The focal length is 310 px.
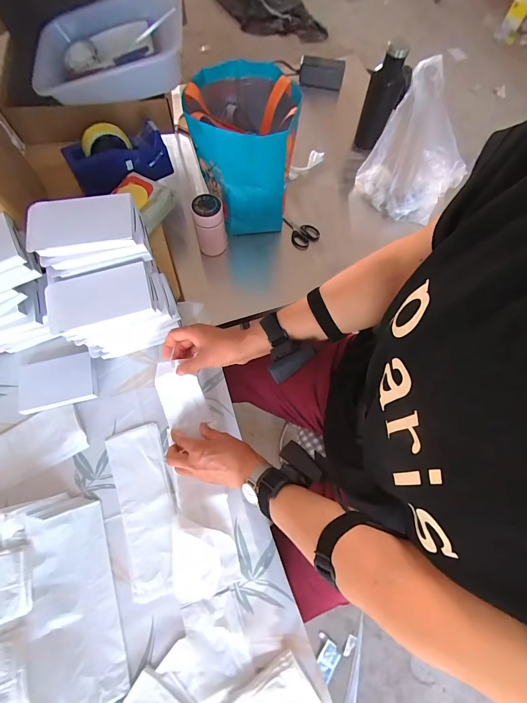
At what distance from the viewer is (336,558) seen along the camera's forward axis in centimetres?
31.7

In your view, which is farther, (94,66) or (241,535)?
(94,66)

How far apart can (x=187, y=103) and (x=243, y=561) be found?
80.3 cm

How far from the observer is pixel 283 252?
763mm

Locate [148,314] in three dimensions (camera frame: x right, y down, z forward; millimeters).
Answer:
(-179, -57, 487)

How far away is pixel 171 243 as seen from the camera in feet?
2.46

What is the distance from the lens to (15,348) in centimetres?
58.5

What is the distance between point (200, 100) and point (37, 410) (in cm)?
64.3

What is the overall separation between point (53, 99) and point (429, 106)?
0.84 metres

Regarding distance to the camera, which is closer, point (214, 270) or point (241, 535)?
point (241, 535)

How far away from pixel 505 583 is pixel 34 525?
55.6 centimetres

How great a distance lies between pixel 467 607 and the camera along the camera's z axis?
0.23 metres

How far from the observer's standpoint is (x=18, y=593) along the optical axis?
413 mm

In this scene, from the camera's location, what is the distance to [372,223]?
81.3cm

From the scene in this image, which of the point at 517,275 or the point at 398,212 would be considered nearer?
the point at 517,275

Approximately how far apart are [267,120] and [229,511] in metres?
0.74

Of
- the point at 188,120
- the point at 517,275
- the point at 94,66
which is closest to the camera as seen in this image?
the point at 517,275

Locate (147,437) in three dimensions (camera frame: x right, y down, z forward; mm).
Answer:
(-199, 148, 541)

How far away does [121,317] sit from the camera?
47.4 centimetres

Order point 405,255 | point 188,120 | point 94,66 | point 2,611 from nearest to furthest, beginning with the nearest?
point 405,255
point 2,611
point 188,120
point 94,66

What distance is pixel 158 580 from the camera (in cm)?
47.1

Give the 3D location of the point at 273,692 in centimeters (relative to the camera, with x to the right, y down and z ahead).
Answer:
(1.4, 45.8, 42.2)

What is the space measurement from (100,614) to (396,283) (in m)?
0.61
